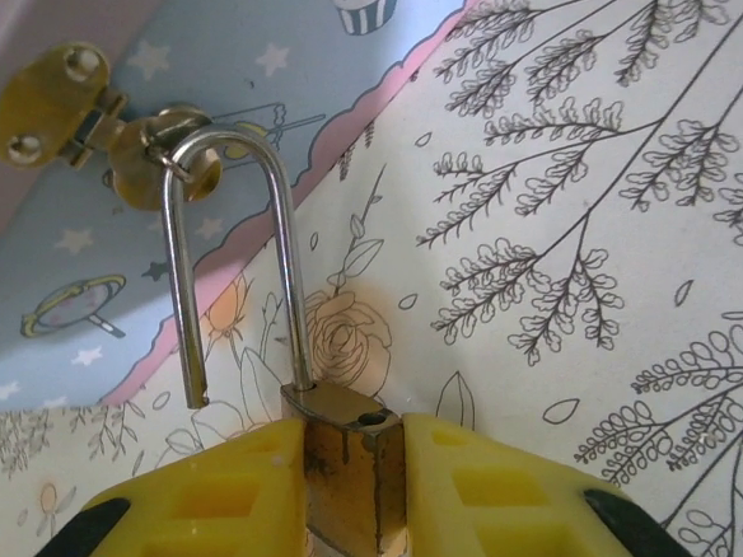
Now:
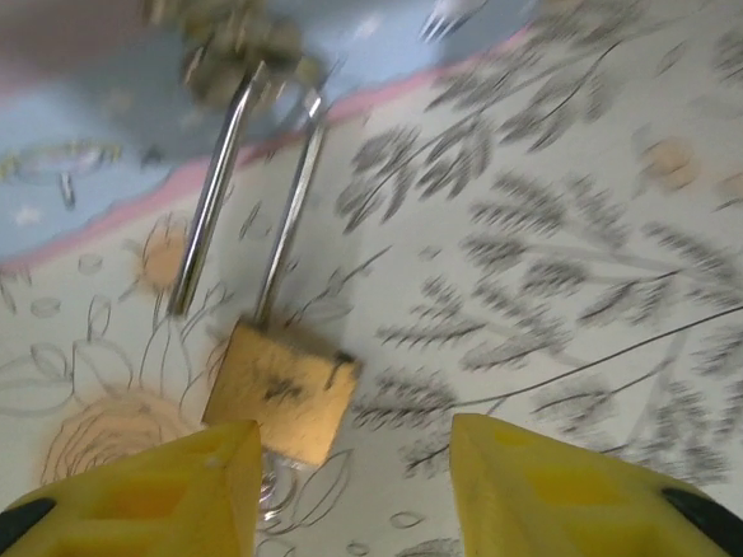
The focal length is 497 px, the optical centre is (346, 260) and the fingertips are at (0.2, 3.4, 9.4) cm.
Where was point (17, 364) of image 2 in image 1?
[163, 458]
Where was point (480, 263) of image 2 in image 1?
[477, 110]
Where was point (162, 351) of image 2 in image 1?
[253, 381]
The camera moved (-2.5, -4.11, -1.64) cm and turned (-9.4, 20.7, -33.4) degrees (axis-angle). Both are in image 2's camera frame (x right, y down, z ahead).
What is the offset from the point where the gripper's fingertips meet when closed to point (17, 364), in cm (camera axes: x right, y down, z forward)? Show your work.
In image 1: (163, 458)
Lens distortion: small
Without the rotation = (163, 458) rotated by (9.4, -20.7, 33.4) degrees = (-145, 192)
Parallax in y = 192 - 364 = -172 px
Pixels from centre = 192 - 260 = -68 px
Depth = (focal length * move down - pixels from centre * move ahead) / parallax = (497 * (-4.11) - (-68) * (-1.64)) / (-172) = (-2042.67 - 111.52) / (-172) = -2154.19 / (-172) = 12.5 cm
Right of the camera ≈ -8.4 cm
Down from the camera ≈ 2.7 cm
From the fingertips = (right, down, depth) - fingertips = (-8.4, 2.7, 12.5) - (0.2, 3.4, 9.4) = (-8.6, -0.7, 3.1) cm
Would closing now pinch that exact spot? no
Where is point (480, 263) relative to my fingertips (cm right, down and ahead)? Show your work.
In image 1: (477, 110)
Lens distortion: small
Without the rotation = (477, 110) rotated by (9.4, -20.7, 33.4) degrees = (389, 79)
Parallax in y = 79 - 263 = -184 px
Pixels from centre = 79 - 260 = -181 px
Depth = (focal length * move down - pixels from centre * move ahead) / parallax = (497 * (-4.11) - (-181) * (-1.64)) / (-184) = (-2042.67 - 296.84) / (-184) = -2339.51 / (-184) = 12.7 cm
Right of the camera = (x - centre x) * depth / focal length = (480 - 346) * 12.7 / 497 = 3.4 cm
Down from the camera = (y - centre y) * depth / focal length = (263 - 260) * 12.7 / 497 = 0.1 cm
From the fingertips = (right, down, depth) - fingertips = (3.4, 0.1, 12.7) - (0.2, 3.4, 9.4) = (3.2, -3.3, 3.3) cm
Would closing now pinch that exact spot? no
